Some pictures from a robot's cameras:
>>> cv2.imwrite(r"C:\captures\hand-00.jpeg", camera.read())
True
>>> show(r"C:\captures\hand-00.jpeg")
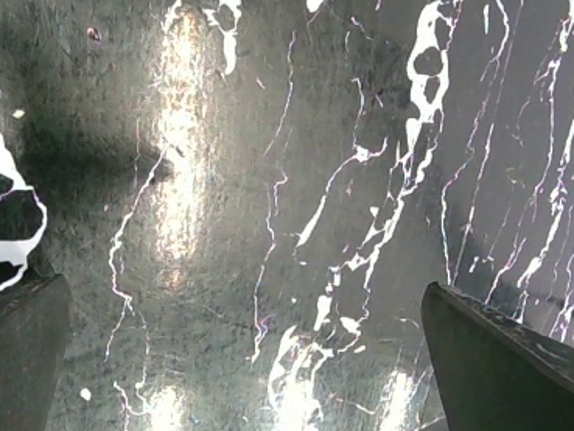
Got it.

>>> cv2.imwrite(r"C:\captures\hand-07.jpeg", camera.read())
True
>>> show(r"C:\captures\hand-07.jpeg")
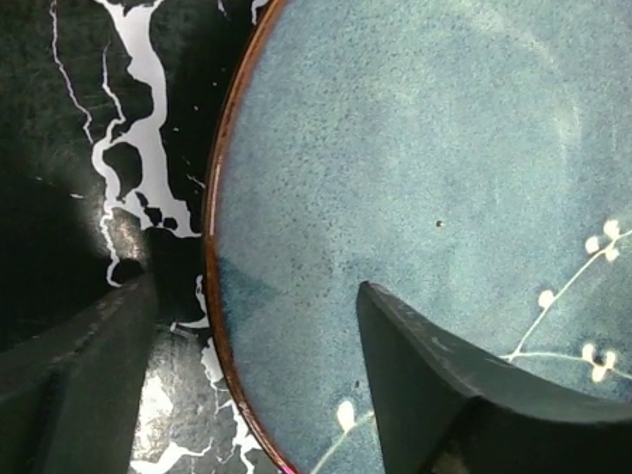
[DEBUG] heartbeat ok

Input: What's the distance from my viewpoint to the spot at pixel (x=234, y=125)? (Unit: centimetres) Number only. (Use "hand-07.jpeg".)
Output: 12.5
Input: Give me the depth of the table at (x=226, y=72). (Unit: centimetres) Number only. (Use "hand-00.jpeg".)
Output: 16.8
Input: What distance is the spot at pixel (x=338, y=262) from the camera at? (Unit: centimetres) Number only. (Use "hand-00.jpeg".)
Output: 22.6
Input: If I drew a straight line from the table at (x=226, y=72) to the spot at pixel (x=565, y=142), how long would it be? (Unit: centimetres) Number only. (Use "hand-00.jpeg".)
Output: 21.4
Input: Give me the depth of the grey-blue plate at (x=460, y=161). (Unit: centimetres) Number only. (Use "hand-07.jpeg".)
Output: 18.6
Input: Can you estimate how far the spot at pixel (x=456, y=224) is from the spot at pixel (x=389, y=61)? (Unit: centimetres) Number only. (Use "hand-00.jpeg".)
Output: 9.3
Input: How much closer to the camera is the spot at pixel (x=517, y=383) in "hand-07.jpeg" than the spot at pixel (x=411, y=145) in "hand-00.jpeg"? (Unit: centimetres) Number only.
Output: 14.8
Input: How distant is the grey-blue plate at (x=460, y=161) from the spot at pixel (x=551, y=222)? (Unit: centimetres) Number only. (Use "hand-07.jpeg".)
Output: 5.2
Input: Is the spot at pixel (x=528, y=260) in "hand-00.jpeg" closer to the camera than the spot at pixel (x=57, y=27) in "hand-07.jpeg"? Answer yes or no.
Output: No
